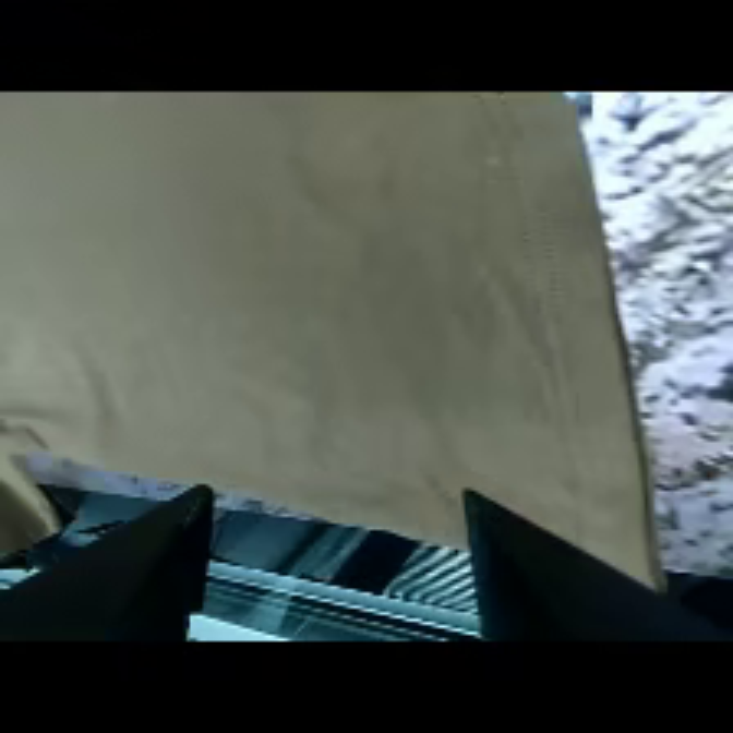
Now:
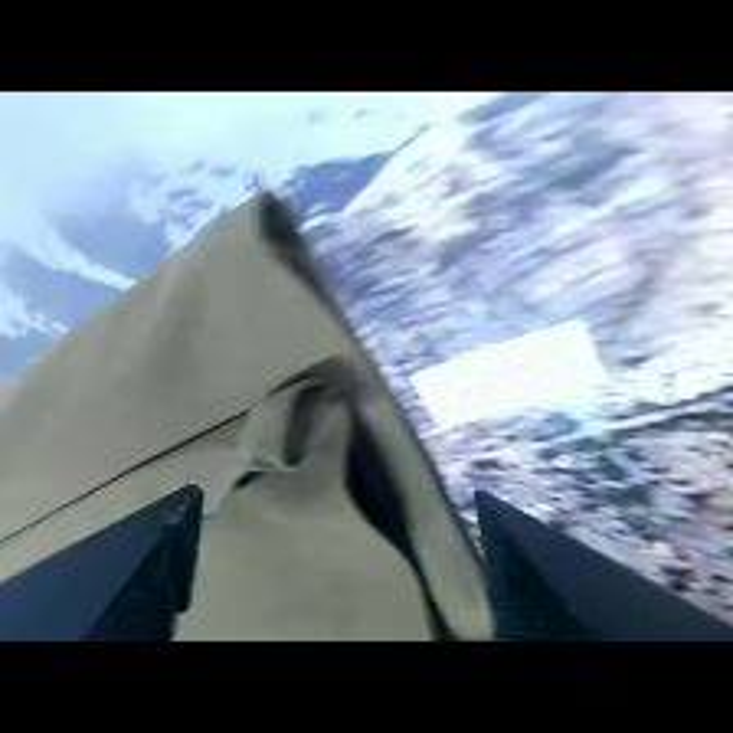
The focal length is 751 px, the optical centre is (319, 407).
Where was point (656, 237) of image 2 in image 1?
out of view
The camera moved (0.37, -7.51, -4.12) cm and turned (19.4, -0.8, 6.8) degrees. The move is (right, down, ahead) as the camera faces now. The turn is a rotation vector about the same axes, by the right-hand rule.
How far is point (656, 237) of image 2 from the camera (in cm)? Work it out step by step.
In image 1: out of view, so can't triangulate
Estimated depth ≈ 21.2 cm
